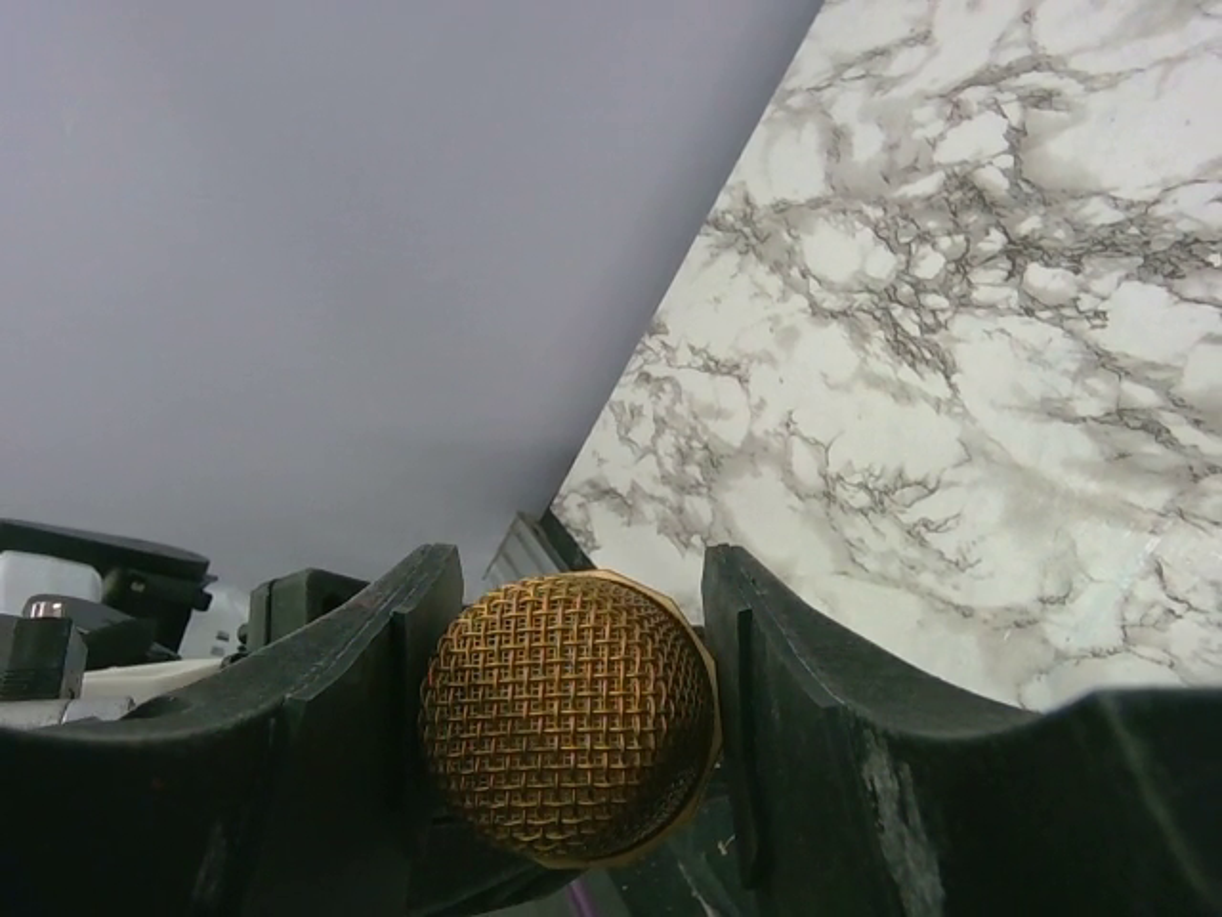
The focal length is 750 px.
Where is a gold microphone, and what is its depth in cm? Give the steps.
Location: (569, 717)
Opposite edges: (554, 576), (585, 865)
Span in the image = sqrt((585 - 554)^2 + (865 - 576)^2) = 291 px
True span: about 4.3 cm
Depth = focal length * true span / span in the image = 750 * 4.3 / 291 = 11.1 cm
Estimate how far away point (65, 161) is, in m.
0.557
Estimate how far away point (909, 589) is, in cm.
46.4
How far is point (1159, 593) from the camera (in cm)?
36.1
